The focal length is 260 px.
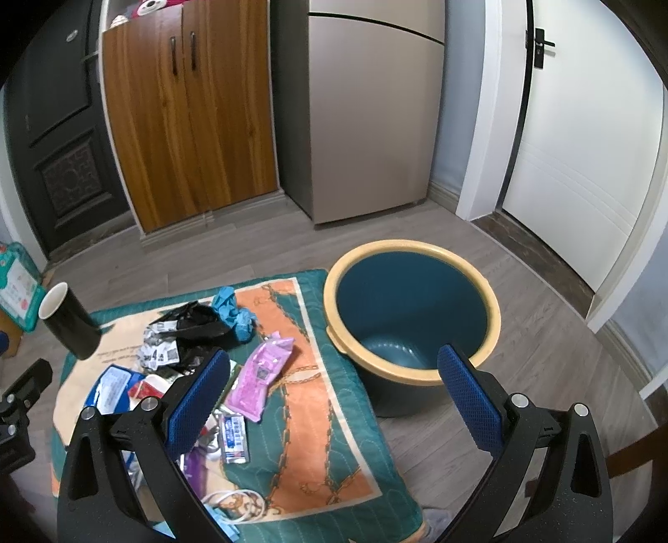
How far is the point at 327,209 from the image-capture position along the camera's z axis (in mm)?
888

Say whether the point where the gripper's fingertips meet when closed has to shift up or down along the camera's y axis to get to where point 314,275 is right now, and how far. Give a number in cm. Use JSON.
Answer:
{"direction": "up", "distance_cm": 3.7}

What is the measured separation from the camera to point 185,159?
733 mm

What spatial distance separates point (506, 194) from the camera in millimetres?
1095

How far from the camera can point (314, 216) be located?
88.8 cm

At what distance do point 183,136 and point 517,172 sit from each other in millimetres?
1473

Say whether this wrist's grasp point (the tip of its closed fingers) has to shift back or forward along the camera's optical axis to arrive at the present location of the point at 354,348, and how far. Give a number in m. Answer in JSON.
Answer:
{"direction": "forward", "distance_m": 0.152}

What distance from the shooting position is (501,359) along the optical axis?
1.760ft

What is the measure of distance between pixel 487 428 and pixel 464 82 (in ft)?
3.765

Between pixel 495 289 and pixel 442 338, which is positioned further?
pixel 495 289

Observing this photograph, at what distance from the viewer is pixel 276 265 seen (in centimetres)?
80.0

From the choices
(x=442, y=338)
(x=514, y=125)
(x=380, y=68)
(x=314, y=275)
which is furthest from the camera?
(x=514, y=125)

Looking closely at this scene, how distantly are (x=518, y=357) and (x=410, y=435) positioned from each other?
14.72 inches

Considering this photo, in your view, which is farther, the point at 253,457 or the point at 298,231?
the point at 298,231

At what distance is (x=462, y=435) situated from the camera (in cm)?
41.0

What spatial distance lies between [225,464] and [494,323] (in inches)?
14.81

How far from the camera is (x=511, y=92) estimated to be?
66.1cm

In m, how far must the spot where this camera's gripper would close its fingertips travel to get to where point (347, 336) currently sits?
0.170

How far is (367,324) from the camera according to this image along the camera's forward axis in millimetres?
533

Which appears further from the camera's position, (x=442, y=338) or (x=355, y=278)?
(x=442, y=338)

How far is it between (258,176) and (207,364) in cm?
97.5

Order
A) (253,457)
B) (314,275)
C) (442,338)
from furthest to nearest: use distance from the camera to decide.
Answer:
(442,338)
(314,275)
(253,457)

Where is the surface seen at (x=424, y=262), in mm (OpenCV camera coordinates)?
(160, -24, 438)

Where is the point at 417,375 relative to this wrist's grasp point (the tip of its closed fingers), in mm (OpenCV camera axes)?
(89, 71, 125)

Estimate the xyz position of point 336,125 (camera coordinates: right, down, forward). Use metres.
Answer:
(0.006, -0.465, 0.698)

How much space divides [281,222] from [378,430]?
2.867ft

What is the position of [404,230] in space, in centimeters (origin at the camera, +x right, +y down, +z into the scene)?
(27.0, -17.6, 95.2)
